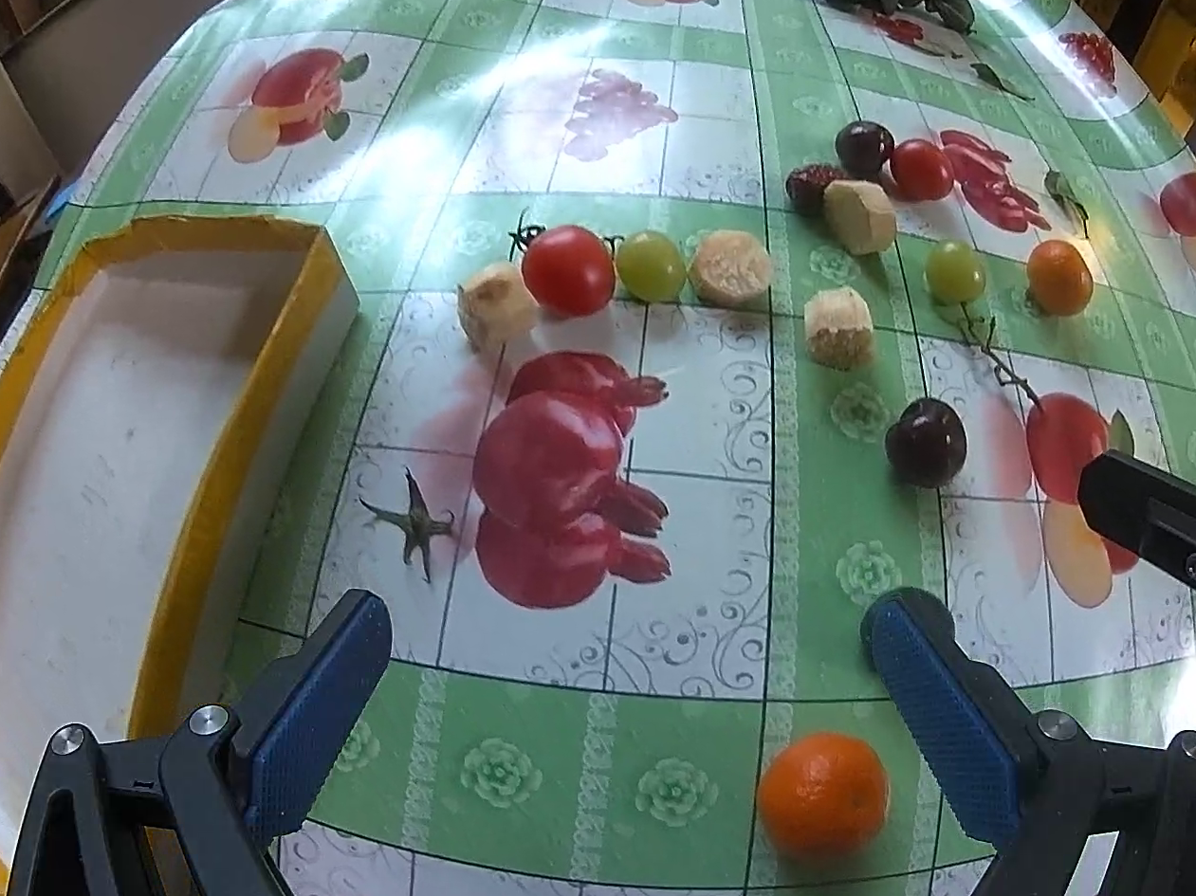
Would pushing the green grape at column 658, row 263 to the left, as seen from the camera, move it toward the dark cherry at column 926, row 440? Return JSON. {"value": "no"}
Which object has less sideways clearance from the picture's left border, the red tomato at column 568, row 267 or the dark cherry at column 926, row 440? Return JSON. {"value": "the red tomato"}
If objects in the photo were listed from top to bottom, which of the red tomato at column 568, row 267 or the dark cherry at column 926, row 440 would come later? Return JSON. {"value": "the dark cherry"}
